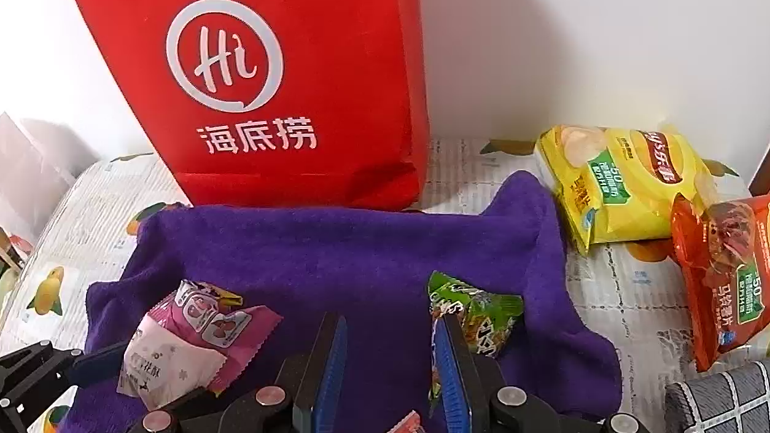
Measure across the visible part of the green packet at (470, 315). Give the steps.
Real size ~ 5.1 cm
Edge pixels: (430, 304), (512, 328)
Apparent size = sqrt((512 - 430)**2 + (328 - 304)**2) = 85 px
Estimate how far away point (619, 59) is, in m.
0.280
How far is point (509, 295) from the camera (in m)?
0.226
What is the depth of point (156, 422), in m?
0.061
